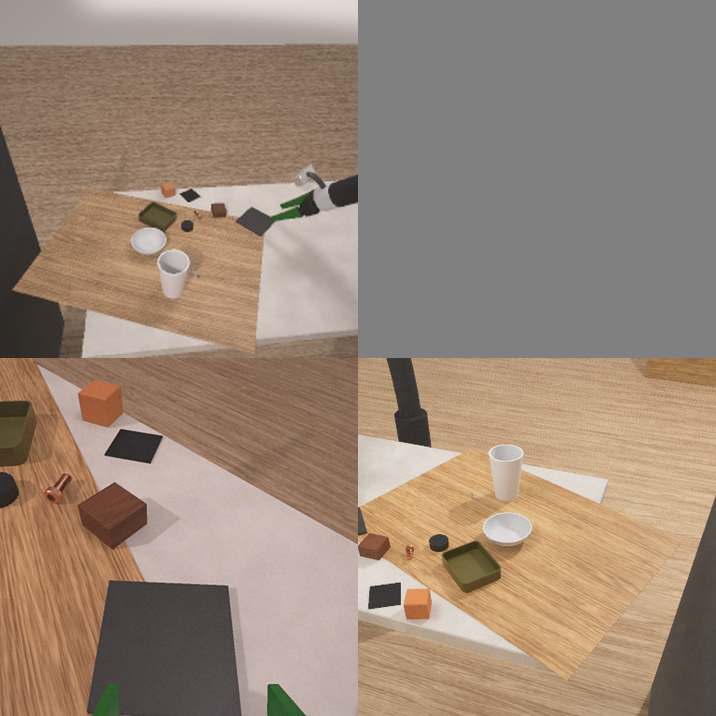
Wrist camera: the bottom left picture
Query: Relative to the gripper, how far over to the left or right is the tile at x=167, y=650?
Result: 0.4 in to the left
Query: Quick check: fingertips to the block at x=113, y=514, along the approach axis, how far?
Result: about 4.7 in
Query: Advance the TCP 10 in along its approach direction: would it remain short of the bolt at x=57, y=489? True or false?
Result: false
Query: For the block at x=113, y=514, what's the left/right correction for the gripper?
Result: 2.1 in to the left
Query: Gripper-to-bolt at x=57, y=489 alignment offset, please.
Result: 4.3 in to the left / 4.2 in up
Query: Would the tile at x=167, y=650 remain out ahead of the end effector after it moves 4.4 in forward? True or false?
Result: false
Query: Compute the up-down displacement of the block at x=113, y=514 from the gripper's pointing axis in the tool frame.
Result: 3.3 in up
